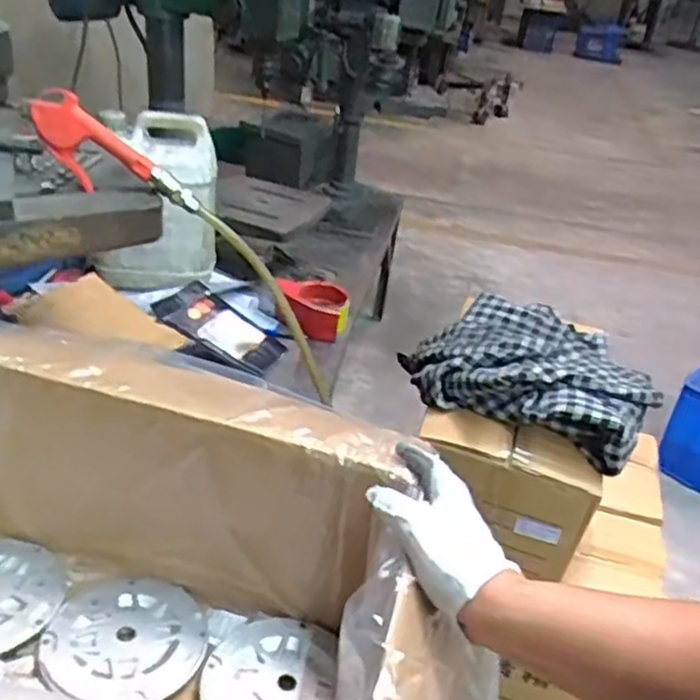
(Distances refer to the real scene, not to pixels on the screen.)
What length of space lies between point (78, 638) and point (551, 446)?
636 millimetres

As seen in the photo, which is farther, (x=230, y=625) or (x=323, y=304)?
(x=323, y=304)

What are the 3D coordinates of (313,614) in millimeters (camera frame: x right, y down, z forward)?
(-33, 241, 657)

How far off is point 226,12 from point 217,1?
0.089ft

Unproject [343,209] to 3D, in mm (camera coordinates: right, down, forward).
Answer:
(-18, -395, 2027)

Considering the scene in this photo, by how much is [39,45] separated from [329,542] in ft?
4.344

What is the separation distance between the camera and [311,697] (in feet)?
1.976

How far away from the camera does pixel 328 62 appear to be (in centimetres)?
192.4

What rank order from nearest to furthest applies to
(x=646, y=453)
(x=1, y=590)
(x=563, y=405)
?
(x=1, y=590)
(x=563, y=405)
(x=646, y=453)

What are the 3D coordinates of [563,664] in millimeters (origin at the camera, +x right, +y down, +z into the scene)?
(130, 191, 440)

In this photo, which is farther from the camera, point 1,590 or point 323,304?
point 323,304

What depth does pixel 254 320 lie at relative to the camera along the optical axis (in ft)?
3.665

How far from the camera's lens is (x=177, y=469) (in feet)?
2.035

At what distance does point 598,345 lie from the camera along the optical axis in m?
1.131

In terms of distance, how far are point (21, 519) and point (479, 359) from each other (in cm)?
61.0

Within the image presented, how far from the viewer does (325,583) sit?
63.7cm

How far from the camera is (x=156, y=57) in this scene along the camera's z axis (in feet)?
4.533

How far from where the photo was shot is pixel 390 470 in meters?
0.567

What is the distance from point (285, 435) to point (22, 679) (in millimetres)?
295

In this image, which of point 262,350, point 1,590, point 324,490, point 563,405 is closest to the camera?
point 324,490

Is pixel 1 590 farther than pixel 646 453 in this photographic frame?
No

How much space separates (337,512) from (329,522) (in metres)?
0.014

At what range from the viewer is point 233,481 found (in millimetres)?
604
